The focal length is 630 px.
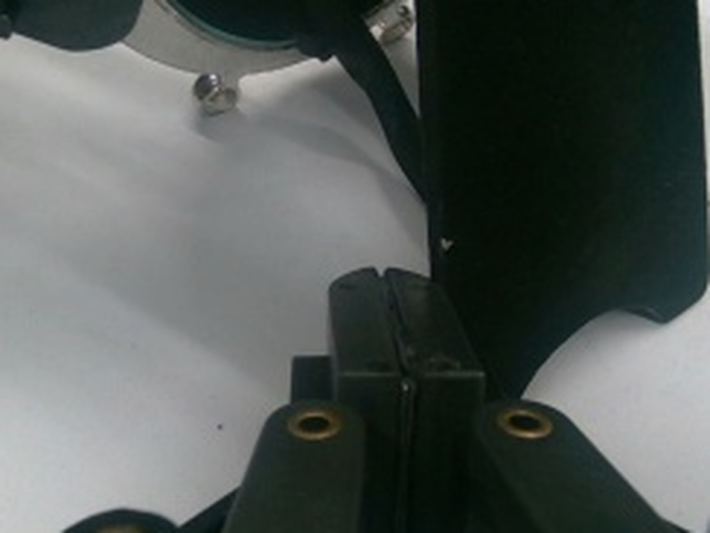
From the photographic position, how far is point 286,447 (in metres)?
0.061

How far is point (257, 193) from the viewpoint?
0.495 ft

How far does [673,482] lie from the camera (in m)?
0.115

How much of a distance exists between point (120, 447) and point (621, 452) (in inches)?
3.63

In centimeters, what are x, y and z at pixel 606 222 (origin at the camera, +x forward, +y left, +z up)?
(11.8, -4.6, 0.8)

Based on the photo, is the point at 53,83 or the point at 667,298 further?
the point at 53,83

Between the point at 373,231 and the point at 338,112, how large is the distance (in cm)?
4.1

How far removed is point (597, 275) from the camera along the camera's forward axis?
0.115 metres

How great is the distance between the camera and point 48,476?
0.362 ft

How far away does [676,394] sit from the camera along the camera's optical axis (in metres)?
0.125

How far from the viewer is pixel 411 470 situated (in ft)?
0.234

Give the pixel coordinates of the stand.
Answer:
[563, 120]

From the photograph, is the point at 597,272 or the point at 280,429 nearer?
the point at 280,429

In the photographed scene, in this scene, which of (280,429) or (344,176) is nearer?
(280,429)

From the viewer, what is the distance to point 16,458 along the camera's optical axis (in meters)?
0.112

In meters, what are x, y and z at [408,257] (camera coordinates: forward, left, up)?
(0.142, -0.012, 0.002)

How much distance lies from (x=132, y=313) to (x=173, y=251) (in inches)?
0.68

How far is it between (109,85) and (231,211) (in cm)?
5.8
